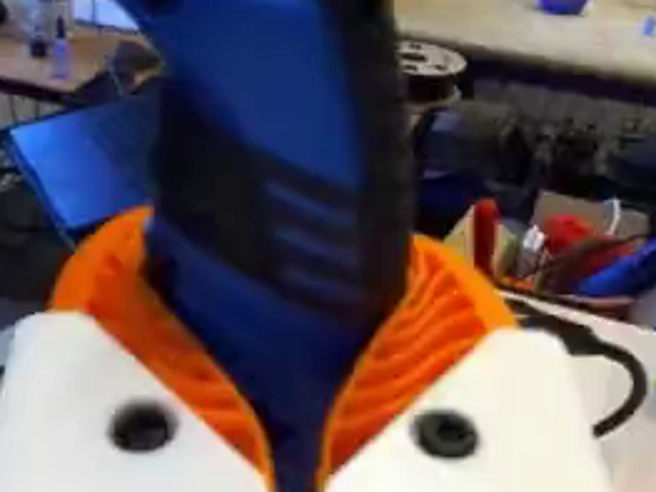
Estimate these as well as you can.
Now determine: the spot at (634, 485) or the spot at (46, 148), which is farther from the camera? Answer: the spot at (46, 148)
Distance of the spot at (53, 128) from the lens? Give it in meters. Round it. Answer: ~1.2 meters
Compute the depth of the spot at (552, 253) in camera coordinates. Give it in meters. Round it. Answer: ~1.2 meters
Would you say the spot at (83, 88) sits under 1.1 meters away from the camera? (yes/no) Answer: no
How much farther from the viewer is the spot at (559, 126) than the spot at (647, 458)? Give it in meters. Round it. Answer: ~2.2 meters
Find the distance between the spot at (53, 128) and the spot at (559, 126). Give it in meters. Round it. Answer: ~2.1 meters
